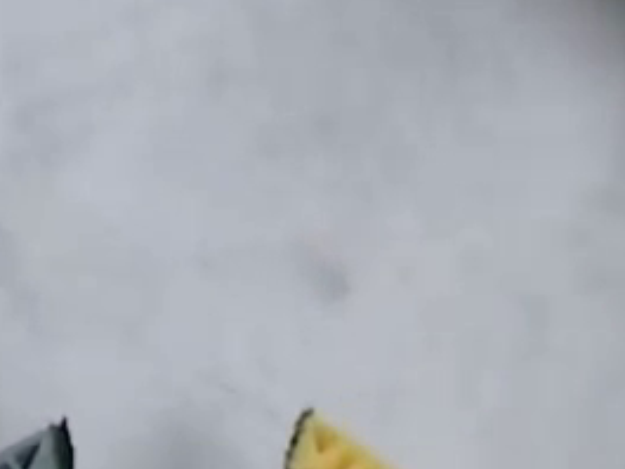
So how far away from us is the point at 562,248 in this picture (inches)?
Depth: 7.1 in.
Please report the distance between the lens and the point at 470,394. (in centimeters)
17.7 cm.
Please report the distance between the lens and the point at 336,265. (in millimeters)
Close to 187 mm.
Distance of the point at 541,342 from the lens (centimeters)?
Somewhere near 17.7 cm.
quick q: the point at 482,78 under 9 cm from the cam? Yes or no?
no
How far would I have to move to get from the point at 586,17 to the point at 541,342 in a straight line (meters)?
That's roughly 0.056 m.
